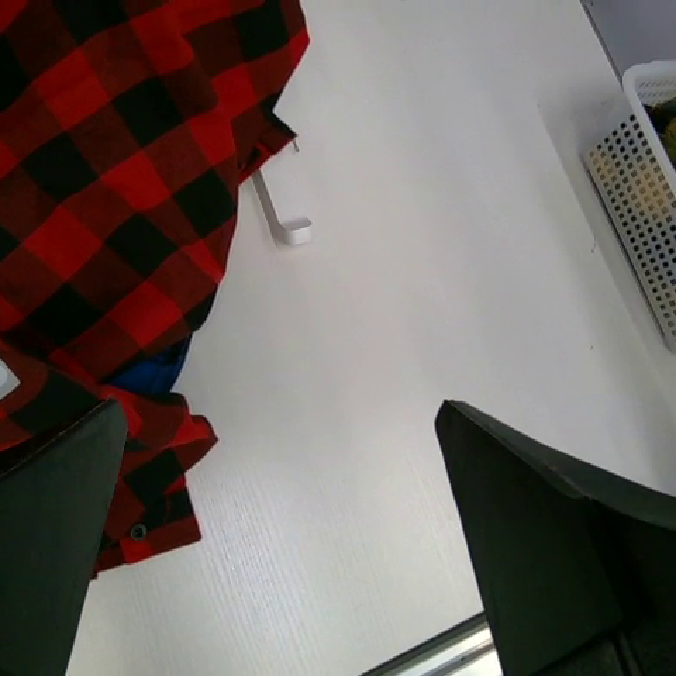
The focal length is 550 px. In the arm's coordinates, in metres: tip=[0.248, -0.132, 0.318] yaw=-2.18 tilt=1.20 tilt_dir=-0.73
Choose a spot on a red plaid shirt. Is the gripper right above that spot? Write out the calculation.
Red plaid shirt: pixel (48, 155)
Where the gripper would land: (172, 482)
Gap right in the picture ≈ -0.111 m
Gap up in the picture ≈ 0.217 m
Picture right, in the arm's axes = (cos(yaw), sin(yaw)) = (cos(-2.18), sin(-2.18)) = (-0.572, -0.820)
Picture up, in the arm's axes = (-sin(yaw), cos(yaw)) = (0.820, -0.572)
Move = gap right * picture right + gap up * picture up = -0.111 * (-0.572, -0.820) + 0.217 * (0.820, -0.572) = (0.241, -0.033) m
Target = tip + move = (0.248, -0.132) + (0.241, -0.033) = (0.489, -0.165) m
Length of the move = sqrt(0.241^2 + (-0.033)^2) = 0.243 m
Lined up (within 0.02 m)? 0.243 >= 0.02, so no
